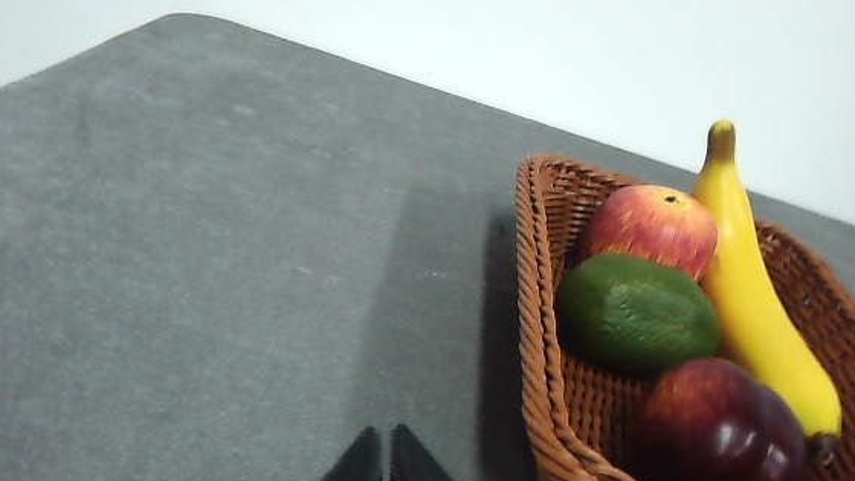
The range from the camera to the glossy dark purple-maroon plum is 25.4 cm.
Measured against the flat dark green fruit and the brown woven wicker basket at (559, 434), the gripper tips sit closer to the brown woven wicker basket.
From the hand's current position, the red-and-yellow apple is to the right.
Relative to the jaws, the side-to-side position of the long yellow banana is 19.5 cm right.
Only counting the approach direction, the long yellow banana is forward of the fingertip plane by 23.7 cm.
Relative to the gripper, the glossy dark purple-maroon plum is on the right.
In the gripper's forward direction, the gap from the tips to the red-and-yellow apple measures 25.3 cm.
